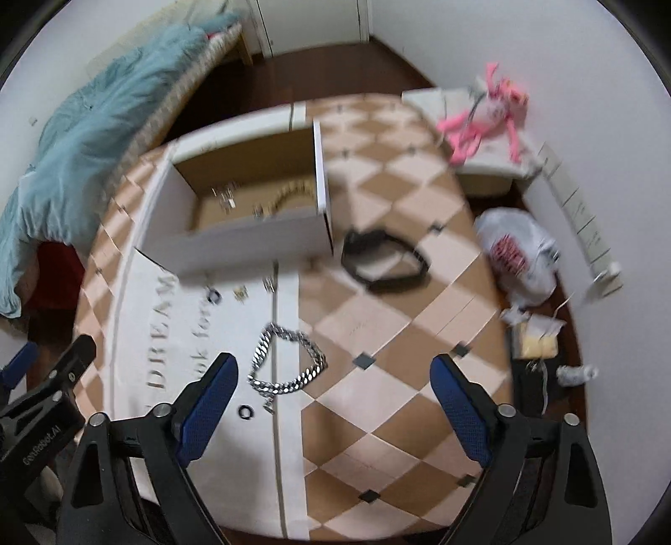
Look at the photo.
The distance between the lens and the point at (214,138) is 35.0 centimetres.
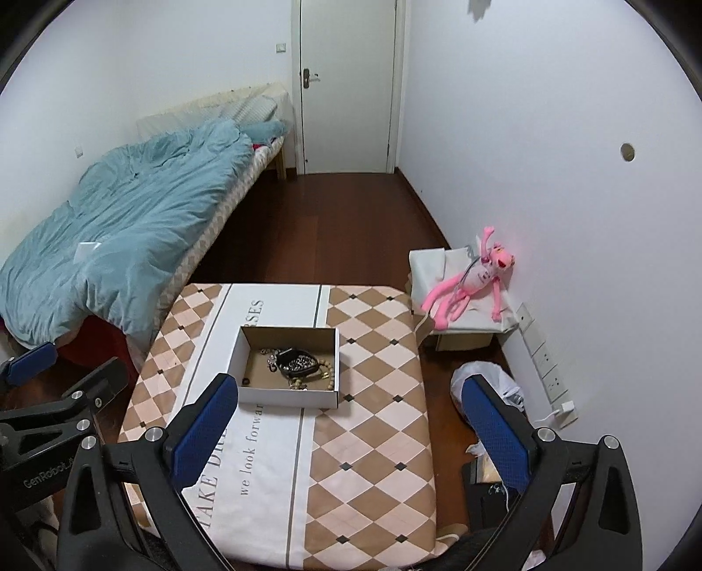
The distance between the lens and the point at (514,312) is 84.3 centimetres.
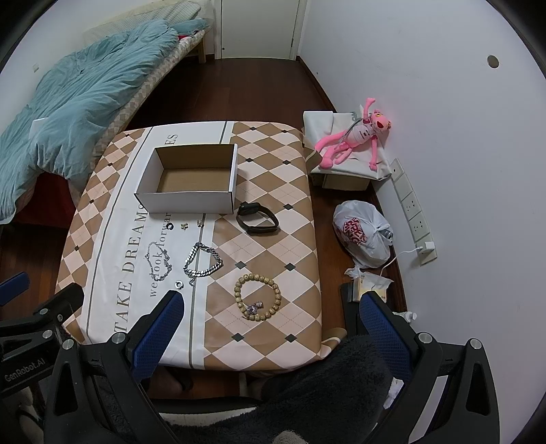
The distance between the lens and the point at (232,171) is 34.8 centimetres.
